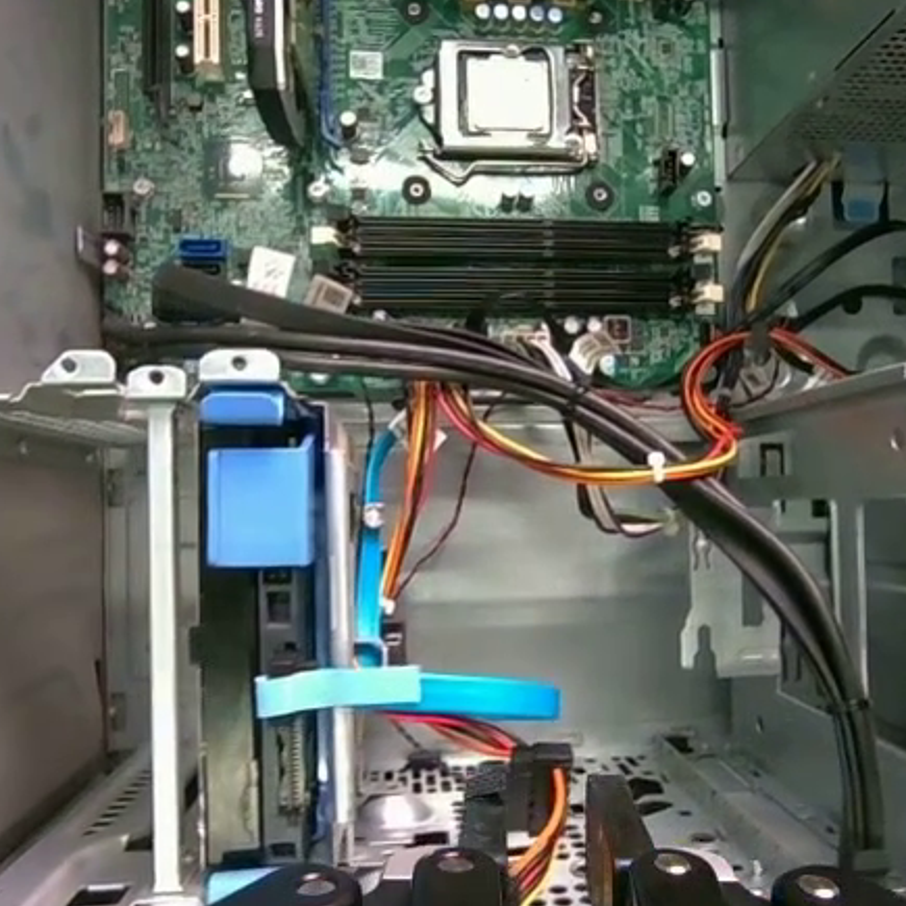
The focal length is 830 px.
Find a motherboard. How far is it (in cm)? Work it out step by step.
Location: (428, 148)
Opposite edges: (105, 181), (715, 181)
Apparent size = 715 - 105 = 610 px
True size ≈ 24.7 cm
Depth = focal length * true size / apparent size = 830 * 24.7 / 610 = 33.6 cm
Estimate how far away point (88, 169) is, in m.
0.309
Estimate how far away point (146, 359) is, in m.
0.284
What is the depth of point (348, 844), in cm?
20.6
